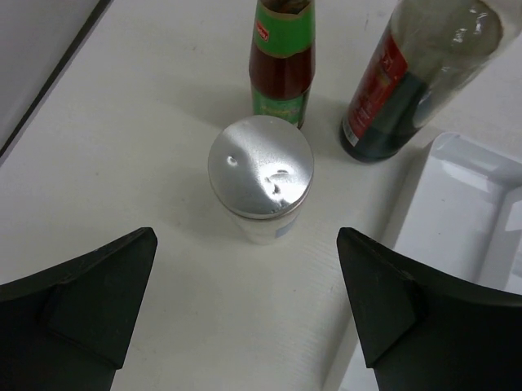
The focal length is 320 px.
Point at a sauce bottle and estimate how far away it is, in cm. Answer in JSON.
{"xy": [283, 42], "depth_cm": 20.0}
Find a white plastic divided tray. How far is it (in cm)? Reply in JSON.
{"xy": [455, 221], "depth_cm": 30.5}
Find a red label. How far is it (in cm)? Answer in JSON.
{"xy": [387, 69], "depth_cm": 20.1}
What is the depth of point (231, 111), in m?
0.343
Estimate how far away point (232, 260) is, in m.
0.307
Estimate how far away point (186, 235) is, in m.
0.314
